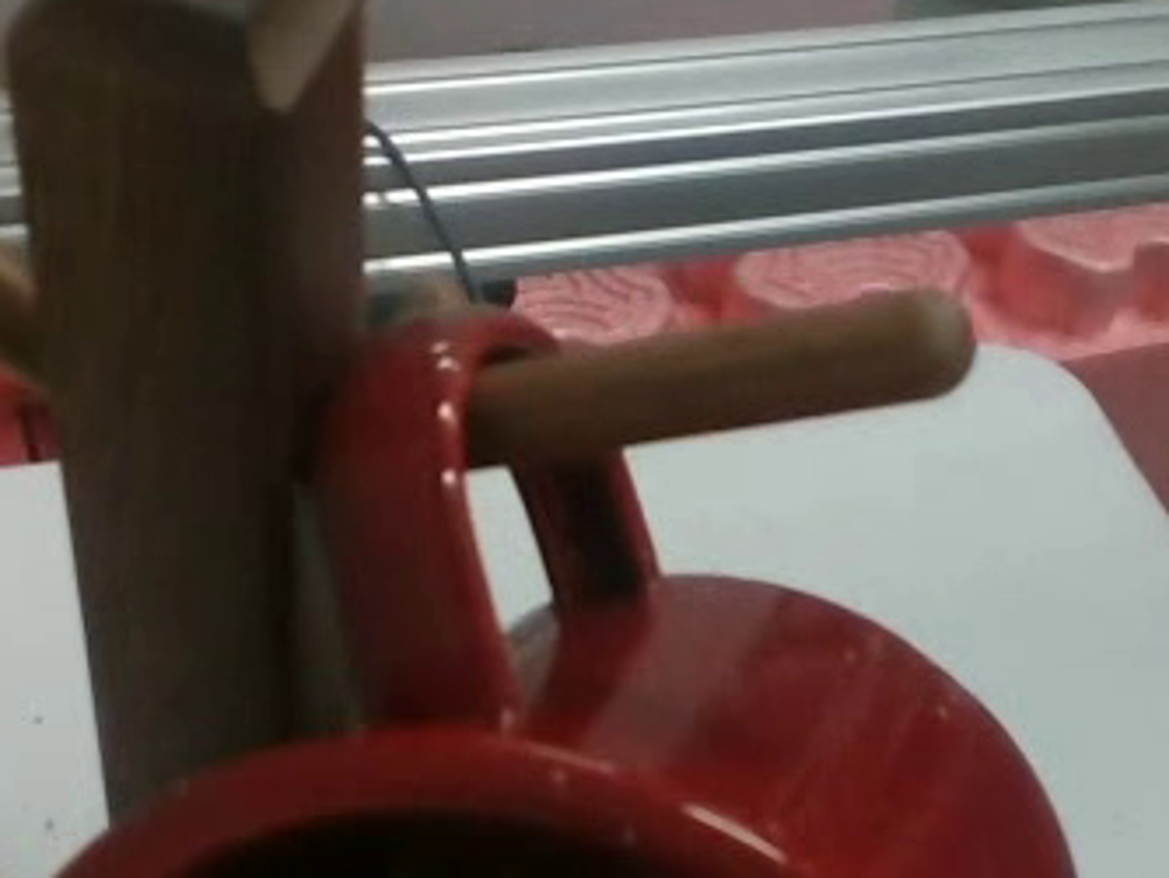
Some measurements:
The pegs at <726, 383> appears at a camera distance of 18 cm.
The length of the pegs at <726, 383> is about 4 cm.
